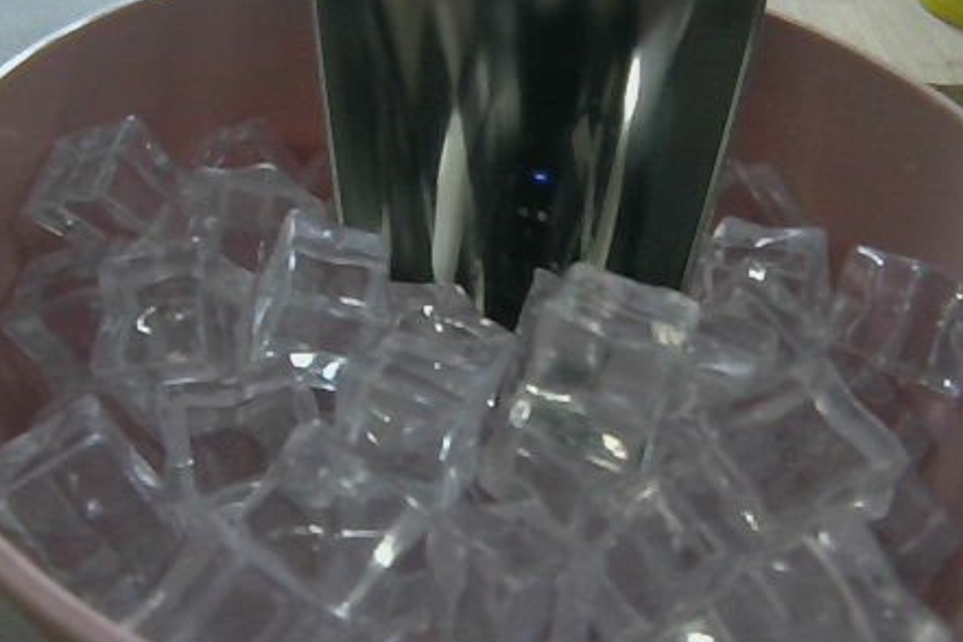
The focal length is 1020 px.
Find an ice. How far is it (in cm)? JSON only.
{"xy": [892, 300], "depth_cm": 20.2}
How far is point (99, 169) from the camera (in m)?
0.203
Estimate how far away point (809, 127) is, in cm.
23.4
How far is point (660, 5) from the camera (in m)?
0.192
